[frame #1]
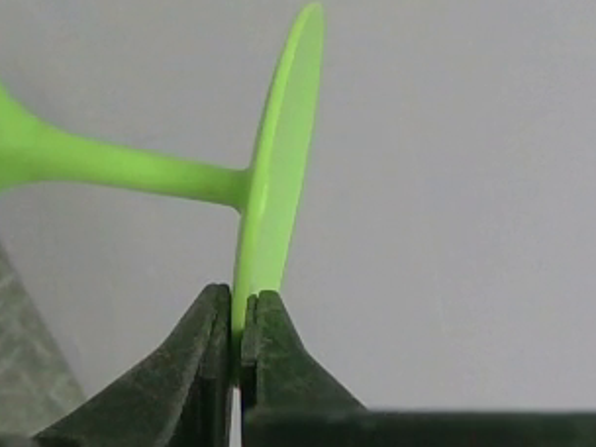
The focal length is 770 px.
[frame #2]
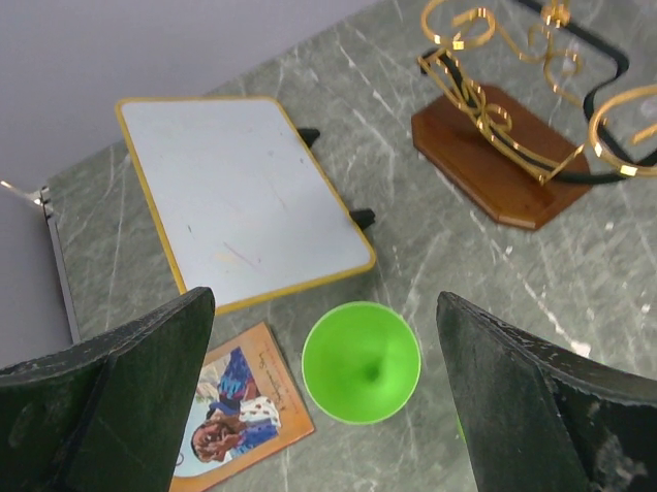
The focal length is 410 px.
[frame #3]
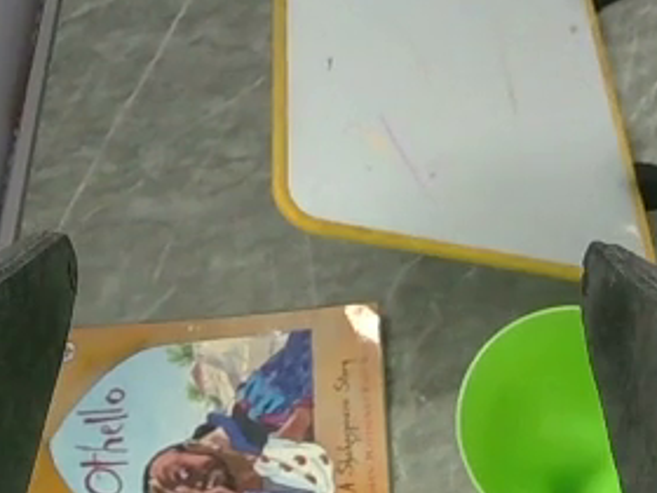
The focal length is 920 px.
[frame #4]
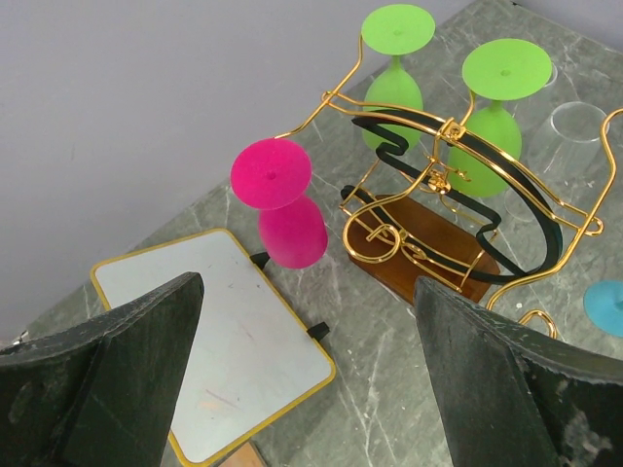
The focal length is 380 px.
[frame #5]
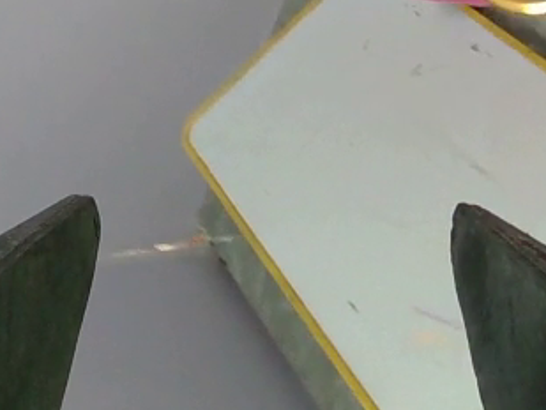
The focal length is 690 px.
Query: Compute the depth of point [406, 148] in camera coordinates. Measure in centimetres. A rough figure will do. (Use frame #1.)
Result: Roughly 37 centimetres.
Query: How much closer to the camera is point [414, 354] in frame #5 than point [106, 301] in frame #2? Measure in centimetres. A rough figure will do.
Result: 14 centimetres.
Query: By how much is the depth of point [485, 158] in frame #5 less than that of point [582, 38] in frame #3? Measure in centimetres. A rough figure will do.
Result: 14 centimetres.
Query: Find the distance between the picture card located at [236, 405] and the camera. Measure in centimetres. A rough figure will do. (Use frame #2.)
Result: Roughly 44 centimetres.
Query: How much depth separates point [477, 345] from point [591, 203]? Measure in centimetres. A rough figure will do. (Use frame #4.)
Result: Roughly 46 centimetres.
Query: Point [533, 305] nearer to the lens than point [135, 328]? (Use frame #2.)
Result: No.
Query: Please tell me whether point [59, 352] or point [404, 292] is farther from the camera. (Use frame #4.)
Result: Point [404, 292].
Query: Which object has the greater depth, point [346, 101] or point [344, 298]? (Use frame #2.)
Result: Point [346, 101].
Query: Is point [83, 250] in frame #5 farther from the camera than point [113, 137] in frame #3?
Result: No.
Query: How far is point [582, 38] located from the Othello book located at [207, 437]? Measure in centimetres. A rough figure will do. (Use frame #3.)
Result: Roughly 32 centimetres.
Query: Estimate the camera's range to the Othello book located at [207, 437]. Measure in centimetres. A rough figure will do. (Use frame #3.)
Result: Roughly 50 centimetres.
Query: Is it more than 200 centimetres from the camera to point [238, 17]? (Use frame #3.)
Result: No.
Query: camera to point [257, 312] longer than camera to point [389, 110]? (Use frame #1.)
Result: No.
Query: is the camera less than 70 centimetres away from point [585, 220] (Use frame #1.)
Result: Yes.
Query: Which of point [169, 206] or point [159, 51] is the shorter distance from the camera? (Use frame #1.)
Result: Point [159, 51].
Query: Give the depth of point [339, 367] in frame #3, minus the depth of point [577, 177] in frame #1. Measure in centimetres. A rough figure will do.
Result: 15 centimetres.
